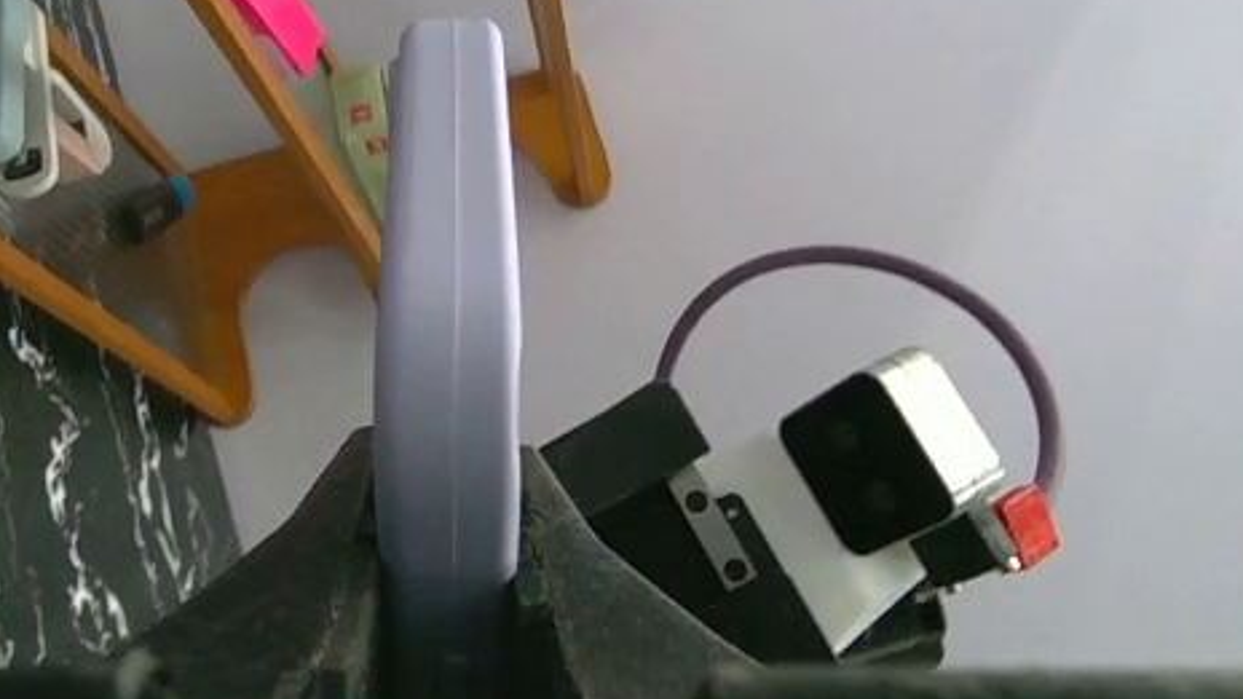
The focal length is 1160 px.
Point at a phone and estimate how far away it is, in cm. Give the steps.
Position in the image: (448, 333)
Edge pixels: (373, 483), (521, 483)
Size in the image = 521 - 373 = 148 px
Physical size ≈ 1.3 cm
Depth = focal length * physical size / size in the image = 1160 * 1.3 / 148 = 10.2 cm
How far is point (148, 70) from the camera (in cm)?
82.7
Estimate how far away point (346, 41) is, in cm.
83.7
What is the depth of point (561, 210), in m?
0.81
